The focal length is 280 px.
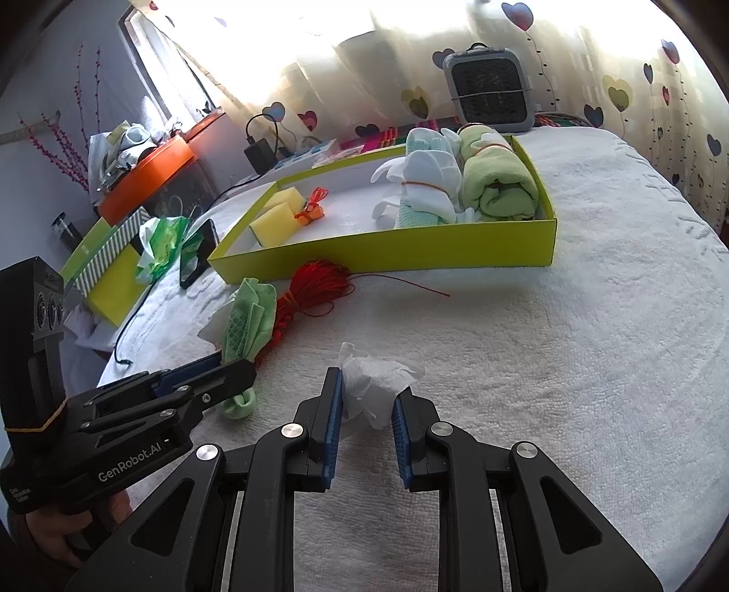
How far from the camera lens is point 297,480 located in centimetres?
6.3

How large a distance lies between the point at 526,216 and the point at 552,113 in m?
0.410

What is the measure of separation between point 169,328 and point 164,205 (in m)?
0.425

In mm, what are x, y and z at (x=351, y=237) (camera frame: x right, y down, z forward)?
(-7, -41, 165)

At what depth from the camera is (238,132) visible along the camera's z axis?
50.9 cm

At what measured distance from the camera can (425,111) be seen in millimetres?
428

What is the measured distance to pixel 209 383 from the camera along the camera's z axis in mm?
127

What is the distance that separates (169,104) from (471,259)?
0.834 meters

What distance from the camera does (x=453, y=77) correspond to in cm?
27.3

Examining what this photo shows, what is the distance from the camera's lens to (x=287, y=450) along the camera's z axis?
0.069 meters

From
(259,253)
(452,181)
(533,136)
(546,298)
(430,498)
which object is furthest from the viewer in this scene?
(533,136)

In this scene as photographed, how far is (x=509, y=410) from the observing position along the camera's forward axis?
103 millimetres

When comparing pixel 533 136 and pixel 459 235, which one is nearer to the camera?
pixel 459 235

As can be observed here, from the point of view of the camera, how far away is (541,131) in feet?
0.832

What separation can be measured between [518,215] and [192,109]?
82.9cm

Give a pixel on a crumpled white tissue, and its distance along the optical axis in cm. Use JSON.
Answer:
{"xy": [372, 387], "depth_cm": 9.9}

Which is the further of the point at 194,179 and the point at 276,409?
the point at 194,179

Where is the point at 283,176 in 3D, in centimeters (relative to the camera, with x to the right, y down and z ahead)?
(-14.6, -24.0, 46.9)
